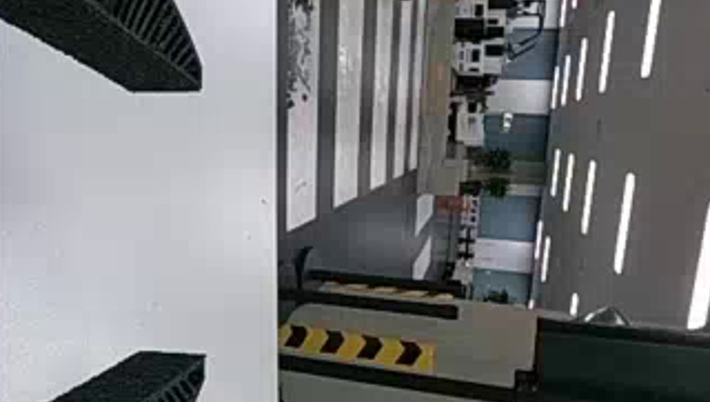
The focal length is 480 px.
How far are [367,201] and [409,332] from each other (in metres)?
1.745

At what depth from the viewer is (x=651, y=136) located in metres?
5.121

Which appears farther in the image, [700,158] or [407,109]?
[407,109]

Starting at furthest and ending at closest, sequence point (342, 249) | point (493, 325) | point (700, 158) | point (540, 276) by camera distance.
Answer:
point (540, 276) → point (700, 158) → point (342, 249) → point (493, 325)

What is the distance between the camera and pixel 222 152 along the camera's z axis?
445 millimetres

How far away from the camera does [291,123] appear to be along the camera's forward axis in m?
2.422

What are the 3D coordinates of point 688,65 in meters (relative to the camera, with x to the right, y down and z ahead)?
(3.059, -1.243, 4.260)

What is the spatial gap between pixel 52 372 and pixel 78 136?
0.454ft

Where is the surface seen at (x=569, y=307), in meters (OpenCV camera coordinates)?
(3.902, 1.942, 8.475)

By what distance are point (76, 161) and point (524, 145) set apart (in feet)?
45.079

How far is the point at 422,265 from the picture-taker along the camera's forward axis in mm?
7786

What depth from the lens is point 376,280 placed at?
2.627 metres

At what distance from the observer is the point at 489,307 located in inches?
107.50

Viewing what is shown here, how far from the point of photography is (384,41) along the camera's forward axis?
4101 mm

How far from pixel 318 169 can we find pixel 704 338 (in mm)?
2022

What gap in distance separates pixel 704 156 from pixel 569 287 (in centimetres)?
535.7

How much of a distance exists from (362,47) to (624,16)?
5.147 meters

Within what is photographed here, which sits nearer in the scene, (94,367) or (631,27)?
(94,367)

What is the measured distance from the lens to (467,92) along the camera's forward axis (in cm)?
928.1

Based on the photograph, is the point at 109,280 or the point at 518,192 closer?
the point at 109,280

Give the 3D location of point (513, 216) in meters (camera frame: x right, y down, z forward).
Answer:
(4.504, 0.445, 13.417)

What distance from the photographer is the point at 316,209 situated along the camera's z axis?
2.850 m

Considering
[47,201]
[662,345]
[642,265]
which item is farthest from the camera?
[642,265]
